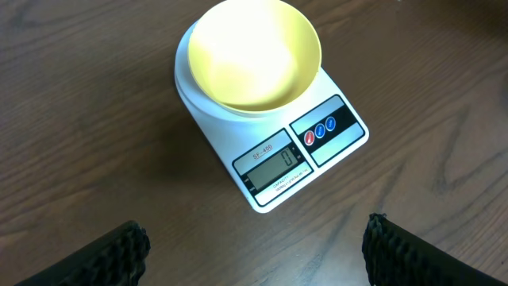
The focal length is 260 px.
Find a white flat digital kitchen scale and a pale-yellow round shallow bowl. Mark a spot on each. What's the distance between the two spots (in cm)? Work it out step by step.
White flat digital kitchen scale: pixel (214, 130), depth ≈ 26.9 cm
Pale-yellow round shallow bowl: pixel (250, 55), depth ≈ 27.5 cm
Offset across the image ≈ 8.9 cm
Depth offset = 27.5 - 26.9 = 0.6 cm
Distance = √(offset across the image² + depth offset²) = √(8.9² + 0.6²) = 8.9 cm
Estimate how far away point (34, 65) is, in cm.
31.2
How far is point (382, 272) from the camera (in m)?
0.09
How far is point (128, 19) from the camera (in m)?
0.33
